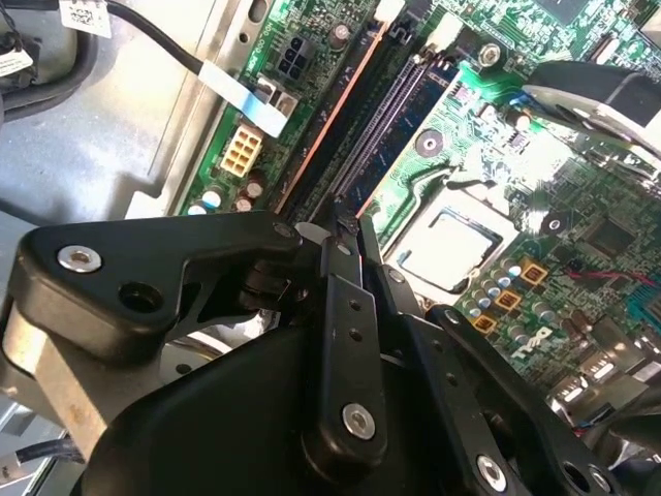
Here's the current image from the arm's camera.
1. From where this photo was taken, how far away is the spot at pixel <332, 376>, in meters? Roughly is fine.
Roughly 0.07 meters.
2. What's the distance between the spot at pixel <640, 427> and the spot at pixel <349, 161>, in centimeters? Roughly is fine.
Roughly 17 centimeters.
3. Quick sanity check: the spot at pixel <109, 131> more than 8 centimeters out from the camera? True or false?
True.
